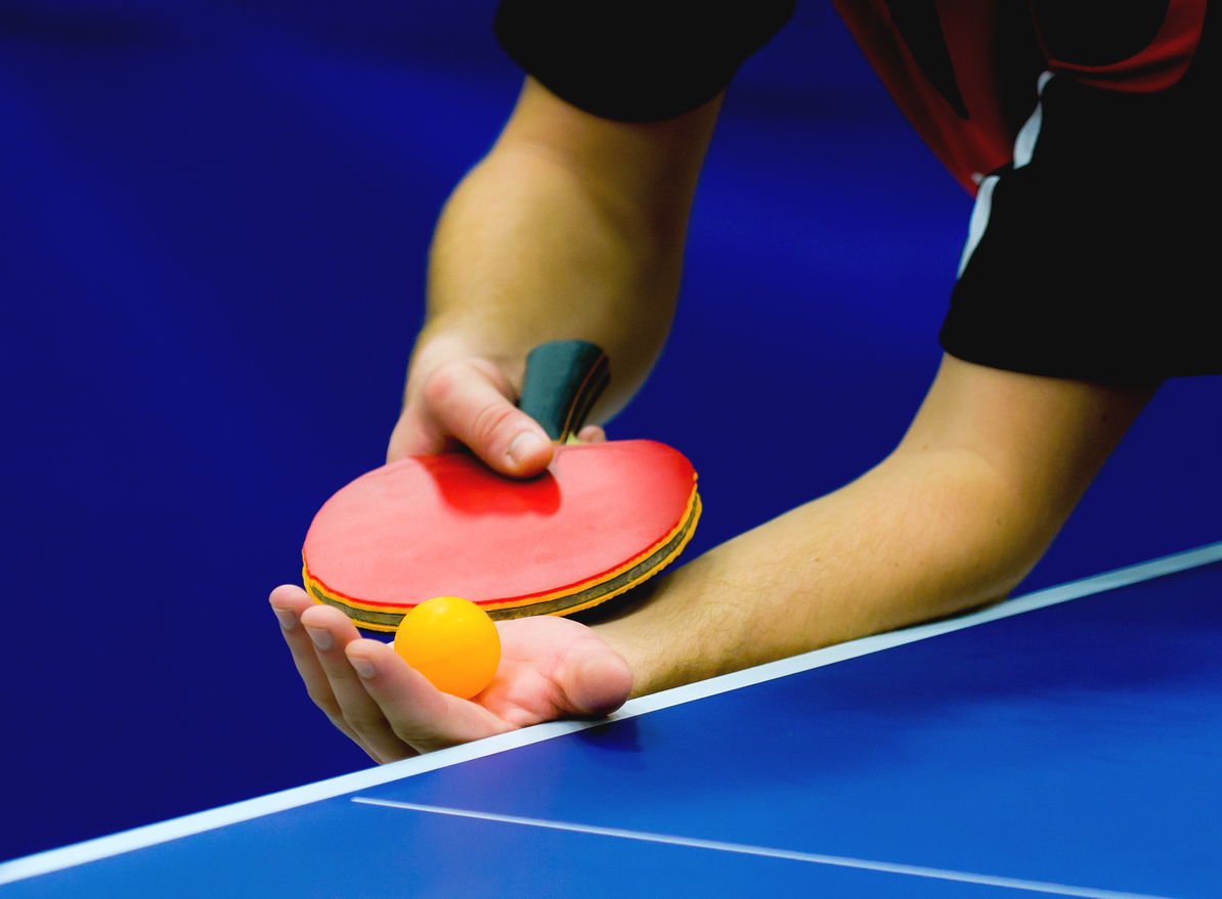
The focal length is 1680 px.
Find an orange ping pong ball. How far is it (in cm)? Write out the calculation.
Position in the image: (449, 645)
Edges: (407, 614), (492, 674)
Apparent span = √((492 − 407)² + (674 − 614)²) = 104 px
True span ≈ 3.8 cm
Depth = focal length × true span ÷ apparent span = 1680 × 3.8 ÷ 104 = 61.4 cm
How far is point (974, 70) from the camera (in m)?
0.89
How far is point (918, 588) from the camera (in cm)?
76.2
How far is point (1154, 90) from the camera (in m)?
0.74
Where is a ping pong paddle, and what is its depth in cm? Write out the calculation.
Position in the image: (508, 517)
Edges: (306, 576), (691, 465)
Apparent span = √((691 − 306)² + (576 − 465)²) = 401 px
True span ≈ 16.9 cm
Depth = focal length × true span ÷ apparent span = 1680 × 16.9 ÷ 401 = 70.8 cm
